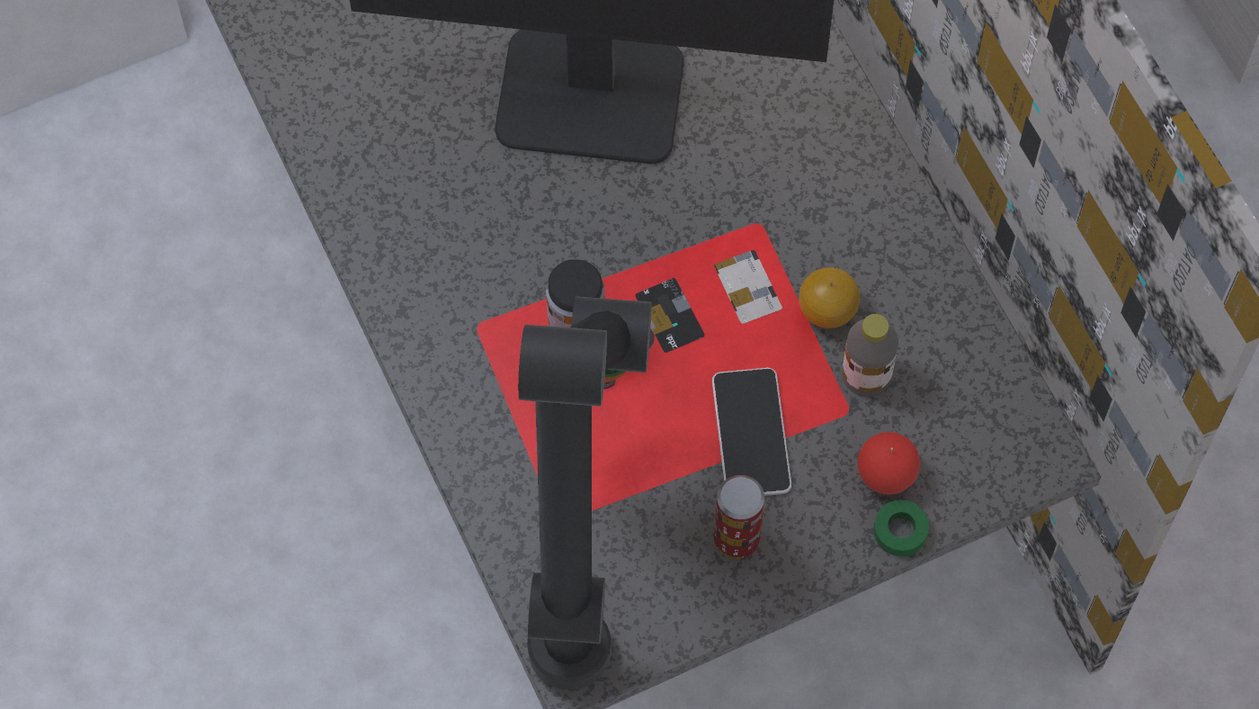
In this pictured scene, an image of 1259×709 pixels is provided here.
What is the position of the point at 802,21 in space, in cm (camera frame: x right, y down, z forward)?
(20.0, -38.6, 322.9)

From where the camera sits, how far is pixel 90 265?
434.7 cm

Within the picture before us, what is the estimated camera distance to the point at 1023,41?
10.778 ft

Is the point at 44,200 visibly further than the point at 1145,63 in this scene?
Yes

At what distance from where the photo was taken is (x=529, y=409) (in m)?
3.285

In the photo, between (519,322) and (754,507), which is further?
(519,322)

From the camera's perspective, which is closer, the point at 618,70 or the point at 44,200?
the point at 618,70

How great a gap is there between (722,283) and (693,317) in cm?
5.6

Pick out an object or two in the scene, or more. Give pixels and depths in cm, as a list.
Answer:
- bottle [870,356]: 320.1 cm

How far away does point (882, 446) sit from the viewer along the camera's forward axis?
3.194 m

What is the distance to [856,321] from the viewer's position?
10.932ft

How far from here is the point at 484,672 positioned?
13.352 feet

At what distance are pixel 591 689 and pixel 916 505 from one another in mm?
432

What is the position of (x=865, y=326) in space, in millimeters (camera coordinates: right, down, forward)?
(269, -32, 3182)

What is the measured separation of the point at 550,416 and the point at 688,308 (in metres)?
0.703

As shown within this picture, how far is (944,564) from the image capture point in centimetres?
413.8

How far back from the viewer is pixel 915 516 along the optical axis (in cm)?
320.7

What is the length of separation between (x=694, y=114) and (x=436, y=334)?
431mm
